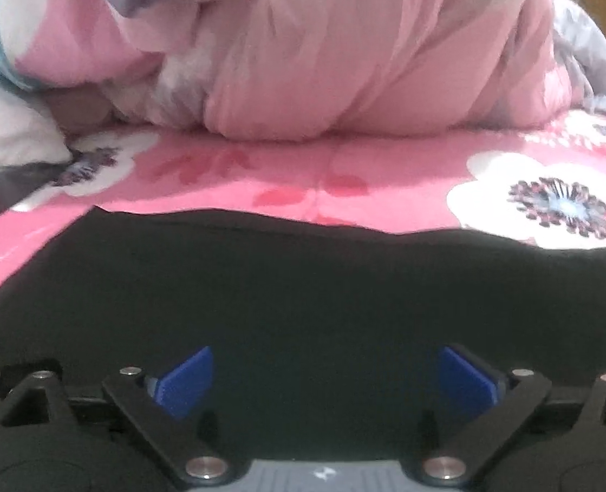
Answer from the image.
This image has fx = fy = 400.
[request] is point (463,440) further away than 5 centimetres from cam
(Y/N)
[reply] Y
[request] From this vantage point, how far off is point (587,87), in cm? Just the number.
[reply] 63.8
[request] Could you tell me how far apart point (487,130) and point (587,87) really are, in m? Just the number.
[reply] 0.387
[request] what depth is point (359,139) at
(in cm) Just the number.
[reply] 48.7
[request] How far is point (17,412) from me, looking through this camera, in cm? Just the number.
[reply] 6.6
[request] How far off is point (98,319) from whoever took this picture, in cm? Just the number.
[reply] 23.3
